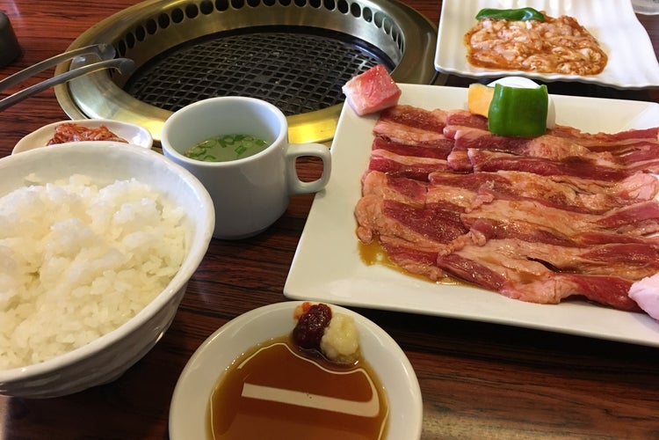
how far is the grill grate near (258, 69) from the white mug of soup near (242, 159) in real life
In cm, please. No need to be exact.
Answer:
26 centimetres.
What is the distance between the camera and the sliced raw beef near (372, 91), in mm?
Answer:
554 millimetres.
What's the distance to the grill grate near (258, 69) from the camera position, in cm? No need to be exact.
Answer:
68 centimetres.
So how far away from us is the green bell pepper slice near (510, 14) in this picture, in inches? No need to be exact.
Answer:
27 inches.
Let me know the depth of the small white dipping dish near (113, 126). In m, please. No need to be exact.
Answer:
0.53 metres.
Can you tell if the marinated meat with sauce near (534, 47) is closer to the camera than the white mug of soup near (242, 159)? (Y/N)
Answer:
N.
